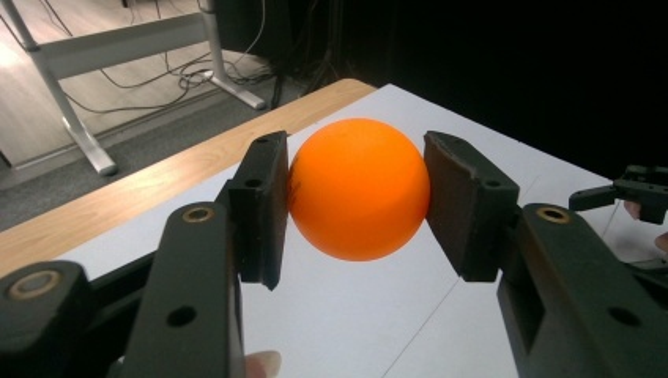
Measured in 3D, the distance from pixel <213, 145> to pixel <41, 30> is 3.05 m.
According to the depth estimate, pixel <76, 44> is 1.40 m from the camera.
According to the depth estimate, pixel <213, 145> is 0.52 m from the camera.
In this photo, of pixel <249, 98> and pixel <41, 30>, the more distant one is pixel <41, 30>.
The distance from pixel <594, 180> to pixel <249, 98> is 1.74 m.
